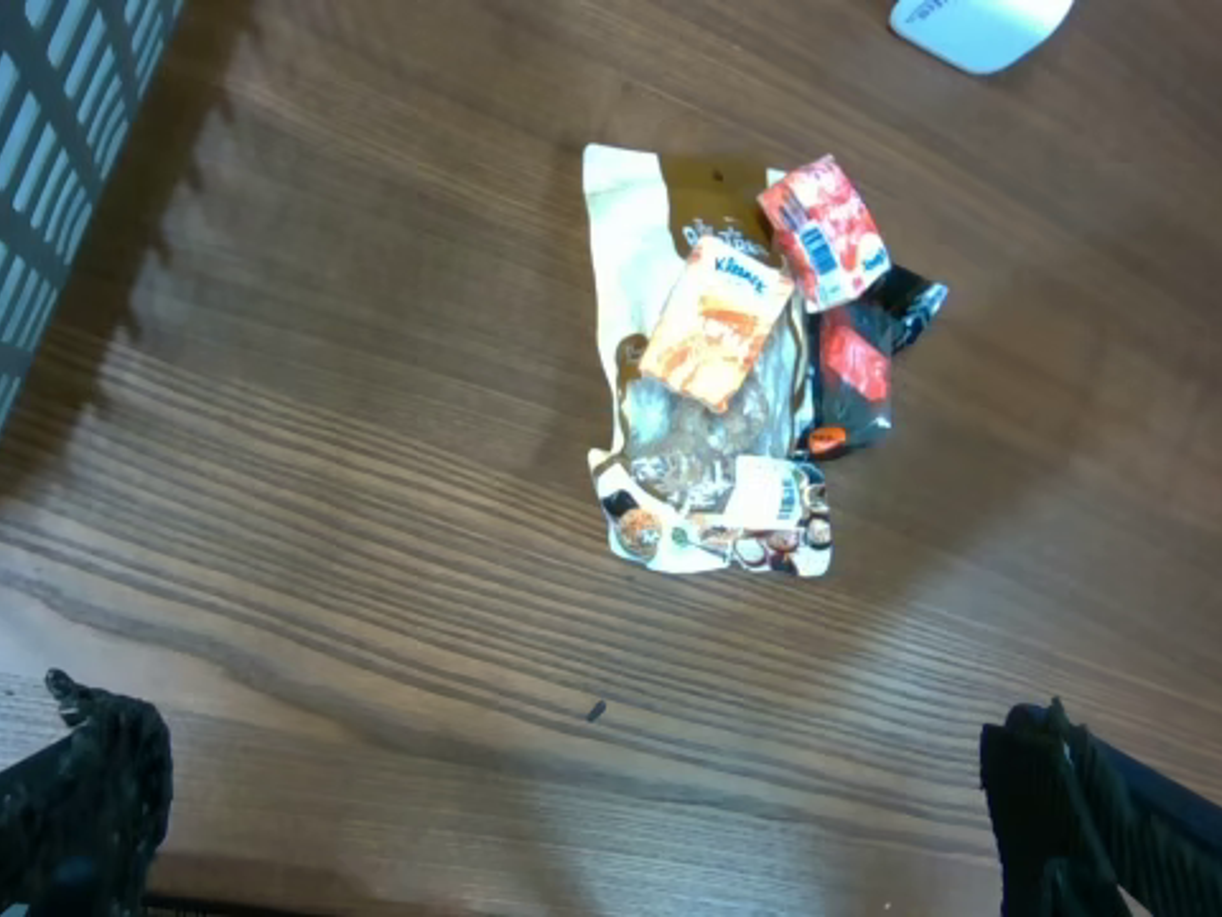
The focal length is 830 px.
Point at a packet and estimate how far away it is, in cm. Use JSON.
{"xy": [826, 238], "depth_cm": 43.1}
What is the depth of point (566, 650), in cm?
43.7
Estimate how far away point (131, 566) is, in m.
0.37
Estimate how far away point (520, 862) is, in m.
0.43
